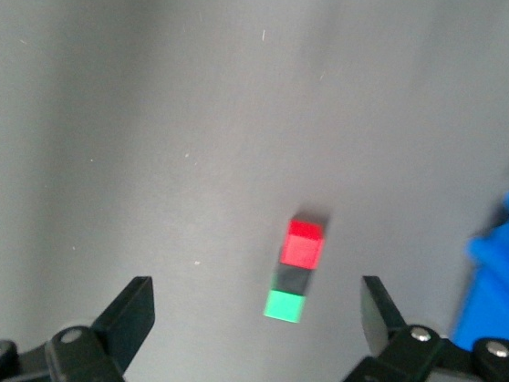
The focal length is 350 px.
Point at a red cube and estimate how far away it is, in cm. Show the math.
Position in the image: (304, 240)
Edge pixels: (297, 267), (308, 222)
Size in pixels = √((308 − 297)² + (267 − 222)²) = 46 px
Actual size ≈ 4.8 cm
Depth = focal length × actual size / size in pixels = 350 × 4.8 / 46 = 36.5 cm
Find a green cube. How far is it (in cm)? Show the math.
Position in the image: (284, 306)
Edge pixels: (266, 302), (301, 310)
Size in pixels = √((301 − 266)² + (310 − 302)²) = 36 px
Actual size ≈ 4.0 cm
Depth = focal length × actual size / size in pixels = 350 × 4.0 / 36 = 38.9 cm
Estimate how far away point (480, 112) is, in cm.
35.3
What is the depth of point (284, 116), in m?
0.359
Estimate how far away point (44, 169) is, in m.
0.379
